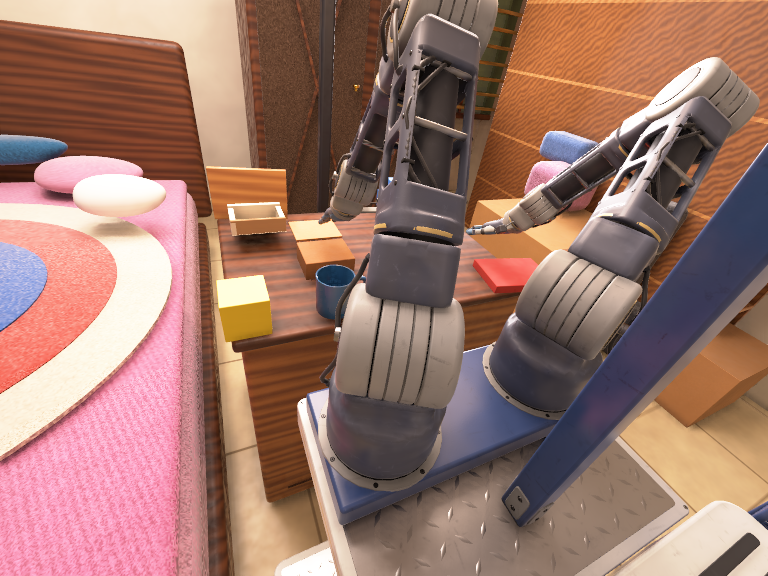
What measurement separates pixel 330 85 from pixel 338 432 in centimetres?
135.4

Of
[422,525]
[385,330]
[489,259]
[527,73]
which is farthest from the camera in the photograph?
[527,73]

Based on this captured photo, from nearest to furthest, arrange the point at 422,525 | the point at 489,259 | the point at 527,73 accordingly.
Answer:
1. the point at 422,525
2. the point at 489,259
3. the point at 527,73

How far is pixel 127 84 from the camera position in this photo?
5.688 ft

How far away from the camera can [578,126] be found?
6.727ft

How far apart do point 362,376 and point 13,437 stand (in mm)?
887

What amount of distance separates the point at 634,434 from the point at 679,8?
76.76 inches

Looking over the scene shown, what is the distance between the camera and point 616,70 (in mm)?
1819

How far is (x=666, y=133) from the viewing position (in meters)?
0.465

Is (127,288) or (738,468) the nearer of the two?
(127,288)

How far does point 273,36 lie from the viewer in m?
1.602

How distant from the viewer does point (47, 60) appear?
1.577 m

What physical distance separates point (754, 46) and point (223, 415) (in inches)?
101.77

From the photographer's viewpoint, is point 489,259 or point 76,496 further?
point 489,259

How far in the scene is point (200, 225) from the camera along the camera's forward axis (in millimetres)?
2202

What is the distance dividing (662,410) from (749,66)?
1540 mm

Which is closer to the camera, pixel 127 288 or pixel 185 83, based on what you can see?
pixel 127 288

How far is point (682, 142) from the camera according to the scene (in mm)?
468

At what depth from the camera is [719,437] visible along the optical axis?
160.7 cm

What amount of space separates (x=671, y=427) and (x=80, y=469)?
2209 millimetres

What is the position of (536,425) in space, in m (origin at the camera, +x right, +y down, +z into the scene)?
(0.214, 0.193, 0.477)

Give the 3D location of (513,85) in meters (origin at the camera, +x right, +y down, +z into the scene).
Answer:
(0.926, -1.449, 2.438)

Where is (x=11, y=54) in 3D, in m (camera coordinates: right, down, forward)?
(-1.665, -1.044, 1.523)
